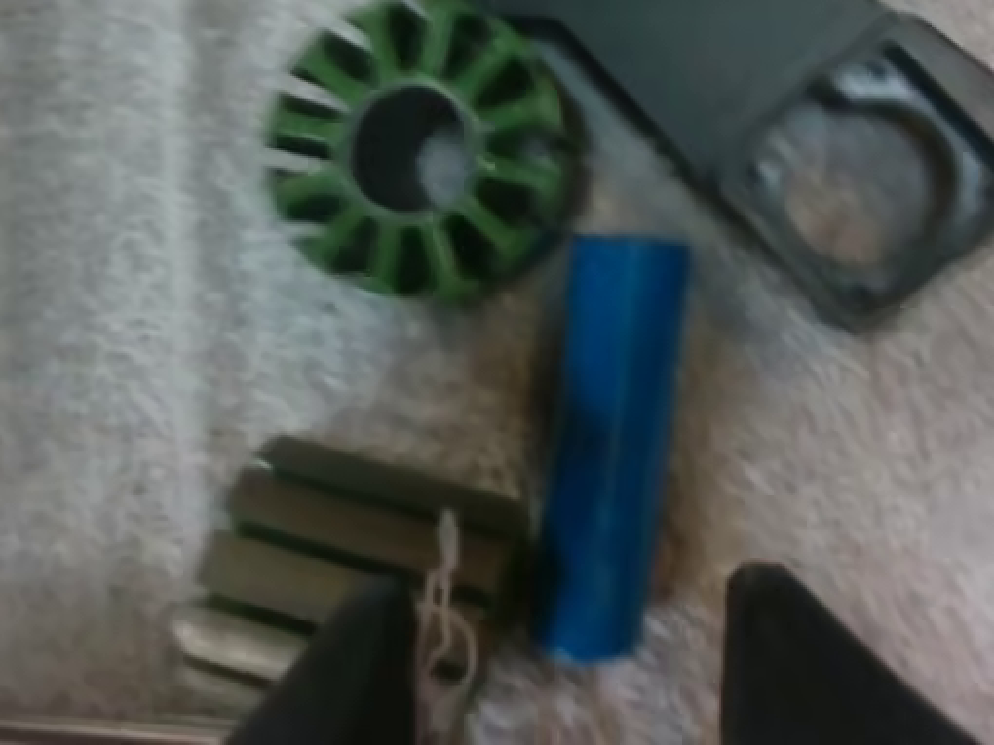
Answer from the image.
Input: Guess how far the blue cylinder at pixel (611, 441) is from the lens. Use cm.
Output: About 16.8 centimetres.
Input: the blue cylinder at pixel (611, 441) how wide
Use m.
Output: About 0.016 metres.
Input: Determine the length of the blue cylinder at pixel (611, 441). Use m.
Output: About 0.062 metres.
